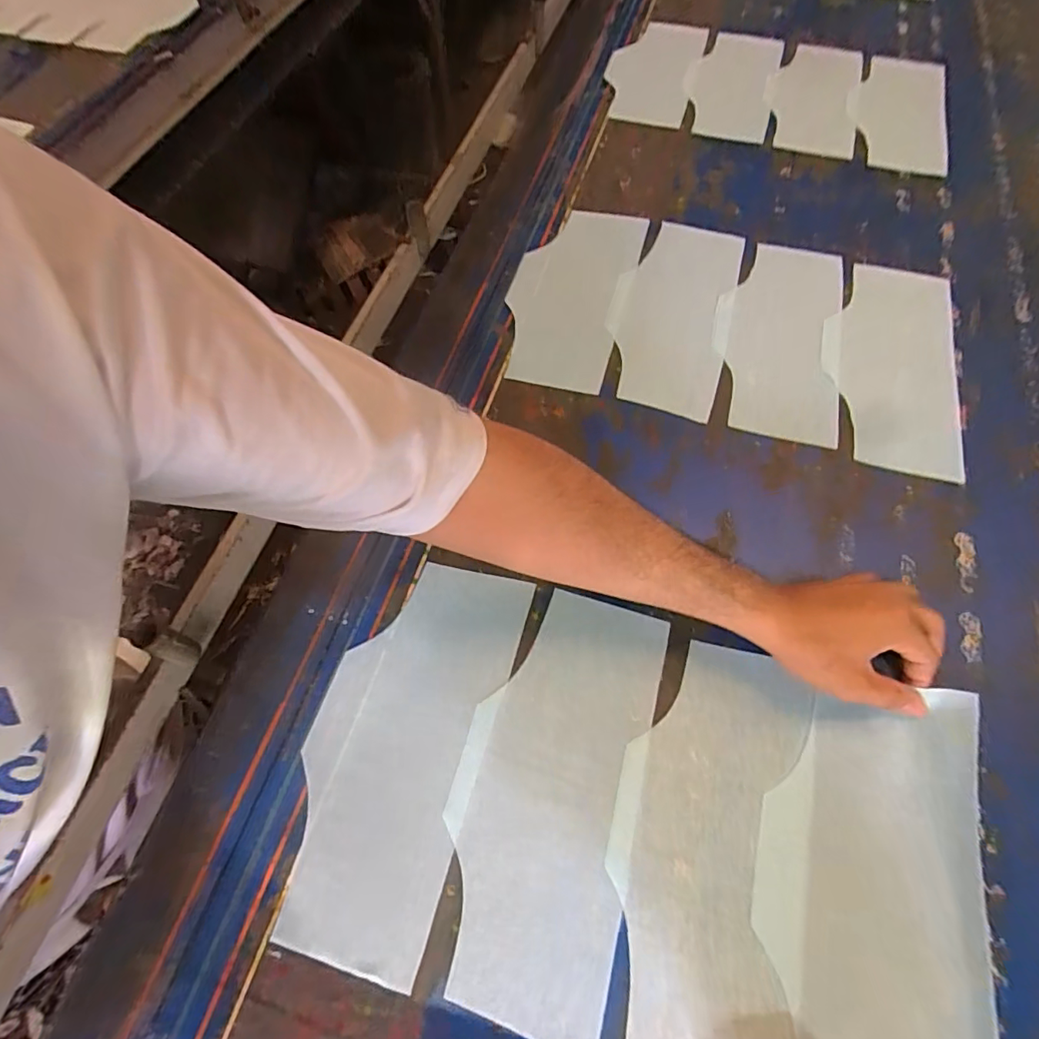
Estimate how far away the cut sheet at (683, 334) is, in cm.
60.3
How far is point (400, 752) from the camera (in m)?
0.41
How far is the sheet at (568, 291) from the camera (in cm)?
62.5
